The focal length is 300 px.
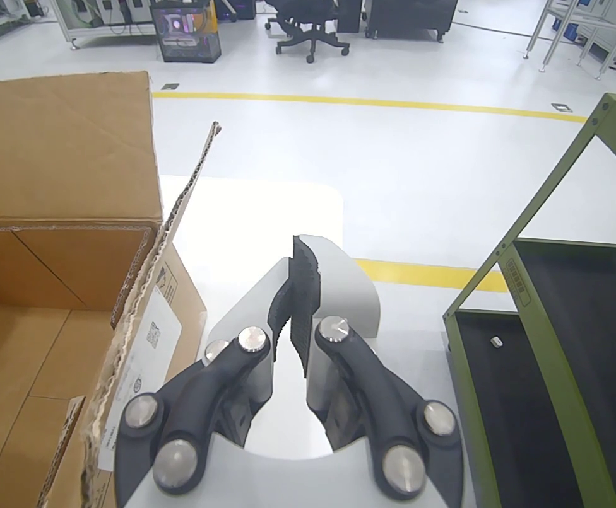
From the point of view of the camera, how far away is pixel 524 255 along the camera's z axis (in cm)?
67.2

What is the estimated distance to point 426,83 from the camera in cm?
230.2

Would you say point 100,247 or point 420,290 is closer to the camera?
point 100,247

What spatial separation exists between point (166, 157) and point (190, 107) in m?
0.584

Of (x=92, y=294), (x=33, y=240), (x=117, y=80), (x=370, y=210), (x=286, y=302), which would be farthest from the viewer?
(x=370, y=210)

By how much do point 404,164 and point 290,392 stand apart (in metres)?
1.581

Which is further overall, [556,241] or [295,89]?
[295,89]

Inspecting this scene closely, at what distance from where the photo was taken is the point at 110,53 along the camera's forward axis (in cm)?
271.6

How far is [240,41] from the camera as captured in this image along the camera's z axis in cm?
288.0

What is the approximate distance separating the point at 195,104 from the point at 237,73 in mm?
576

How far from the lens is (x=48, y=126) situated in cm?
23.9

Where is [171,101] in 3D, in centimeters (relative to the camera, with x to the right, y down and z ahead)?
(-99.4, -109.8, 212.1)

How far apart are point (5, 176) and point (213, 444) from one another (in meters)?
0.339

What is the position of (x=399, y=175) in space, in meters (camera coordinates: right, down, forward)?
(0.468, -0.411, 1.607)

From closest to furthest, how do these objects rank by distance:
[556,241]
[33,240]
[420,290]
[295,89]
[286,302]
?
[286,302] → [33,240] → [556,241] → [420,290] → [295,89]

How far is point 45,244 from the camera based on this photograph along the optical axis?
0.921 ft

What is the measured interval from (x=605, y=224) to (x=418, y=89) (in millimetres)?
1491

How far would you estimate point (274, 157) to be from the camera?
1.700 metres

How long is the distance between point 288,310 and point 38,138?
0.284m

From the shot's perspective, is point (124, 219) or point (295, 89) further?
point (295, 89)

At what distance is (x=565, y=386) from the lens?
0.488 meters

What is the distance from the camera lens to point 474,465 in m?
0.762

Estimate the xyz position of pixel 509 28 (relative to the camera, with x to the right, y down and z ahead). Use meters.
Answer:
(2.237, -2.517, 3.260)
